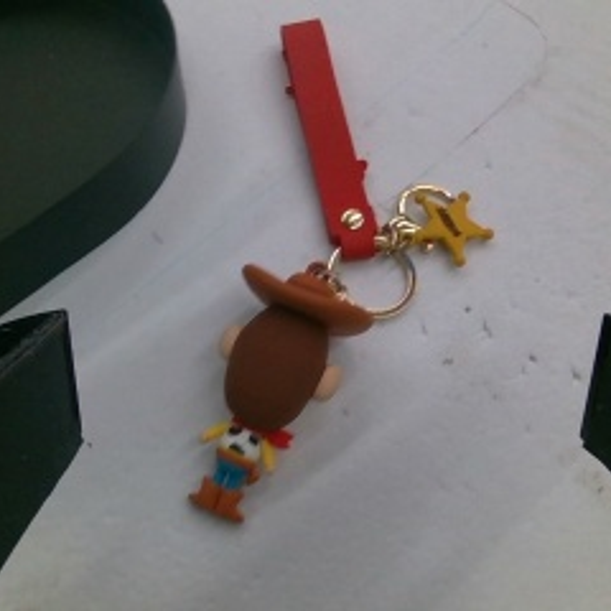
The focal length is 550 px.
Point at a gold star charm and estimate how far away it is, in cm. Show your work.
Position in the image: (449, 227)
Edge pixels: (416, 194), (465, 242)
Size in pixels = sqrt((465 - 416)**2 + (242 - 194)**2) = 69 px
True size ~ 2.4 cm
Distance from the camera = focal length * true size / size in pixels = 550 * 2.4 / 69 = 19.1 cm
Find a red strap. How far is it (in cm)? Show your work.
Position in the image: (314, 90)
Edge pixels: (309, 146), (348, 135)
Size in pixels = sqrt((348 - 309)**2 + (146 - 135)**2) = 41 px
True size ~ 1.5 cm
Distance from the camera = focal length * true size / size in pixels = 550 * 1.5 / 41 = 20.1 cm
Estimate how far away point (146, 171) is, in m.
0.191
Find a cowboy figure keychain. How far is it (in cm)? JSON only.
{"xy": [281, 372], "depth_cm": 15.0}
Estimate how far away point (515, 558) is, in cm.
15.3
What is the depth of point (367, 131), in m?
0.217
